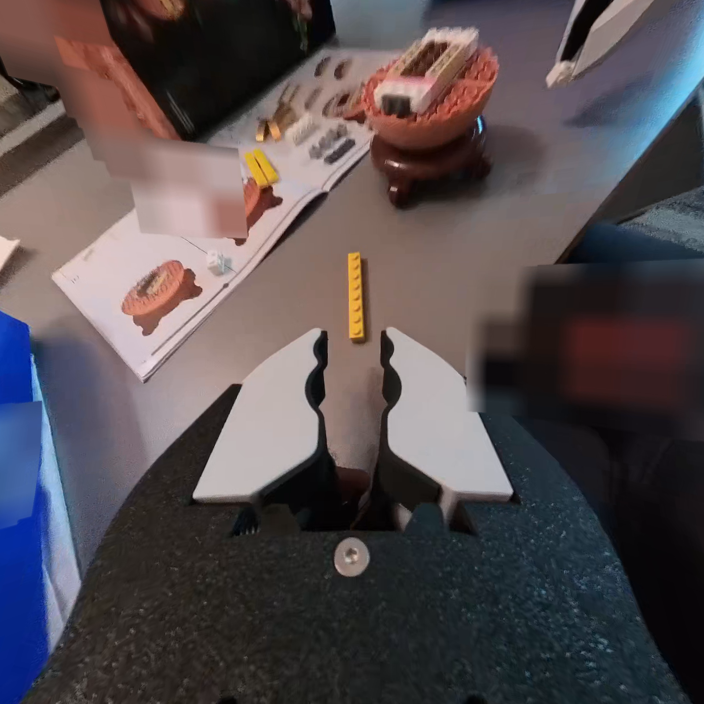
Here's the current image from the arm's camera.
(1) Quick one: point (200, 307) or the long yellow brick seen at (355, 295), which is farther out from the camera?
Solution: Point (200, 307) is the more distant one.
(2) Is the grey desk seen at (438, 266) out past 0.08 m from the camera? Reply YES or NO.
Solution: YES
